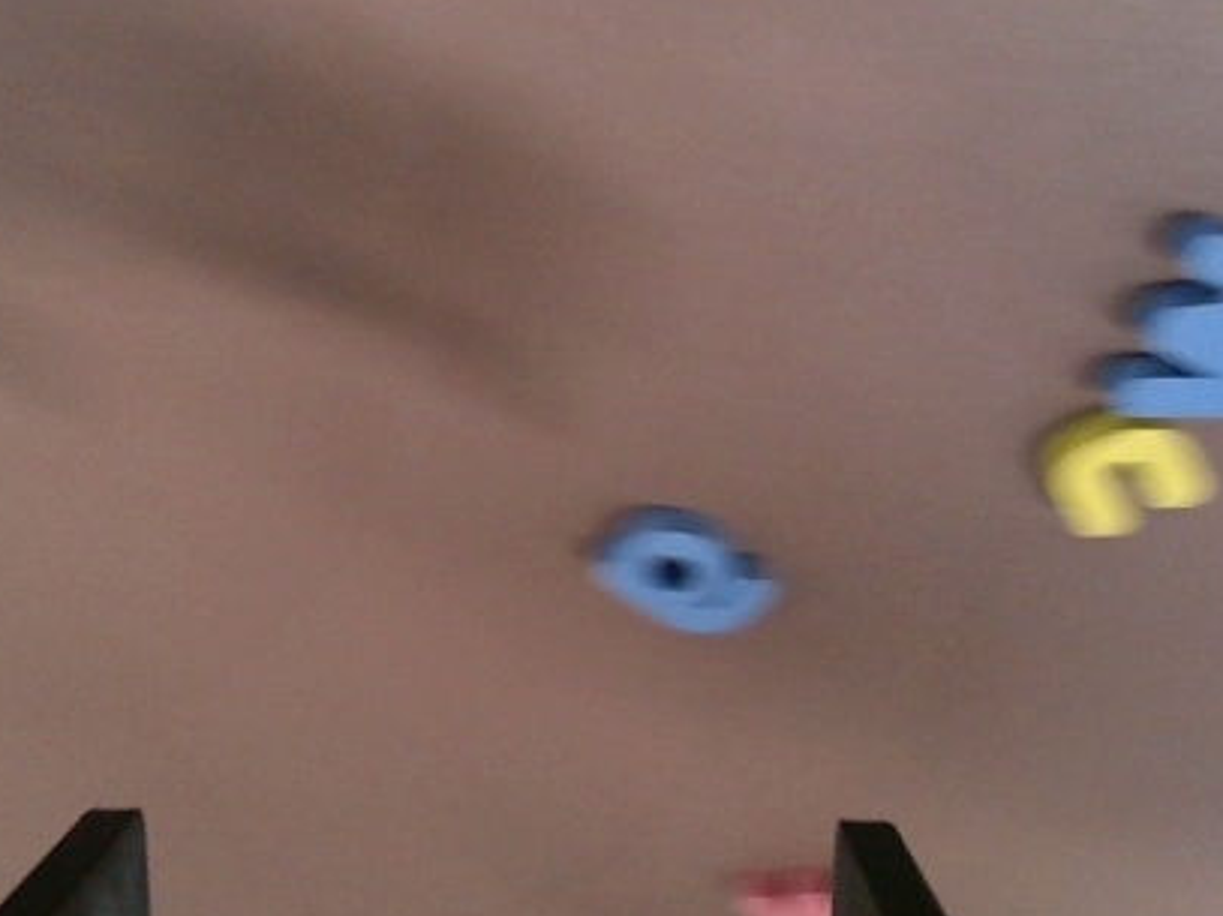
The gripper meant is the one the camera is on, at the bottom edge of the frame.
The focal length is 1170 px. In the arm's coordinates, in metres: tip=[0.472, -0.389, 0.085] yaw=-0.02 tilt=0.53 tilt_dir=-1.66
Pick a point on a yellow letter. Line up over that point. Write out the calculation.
Yellow letter: pixel (1101, 451)
Going straight down, the gripper lands at: (530, 474)
Offset right in the image ≈ 0.110 m
Offset up in the image ≈ 0.012 m
Image right, in the arm's axes = (cos(yaw), sin(yaw)) = (cos(-0.02), sin(-0.02)) = (1.000, -0.020)
Image up, in the arm's axes = (-sin(yaw), cos(yaw)) = (0.020, 1.000)
Move = offset right × image right + offset up × image up = 0.110 × (1.000, -0.020) + 0.012 × (0.020, 1.000) = (0.110, 0.010) m
Target = tip + move = (0.472, -0.389) + (0.110, 0.010) = (0.582, -0.379) m
Length of the move = √(0.110² + 0.010²) = 0.110 m
Lined up already (within 0.02 m)? 0.110 ≥ 0.02, so no
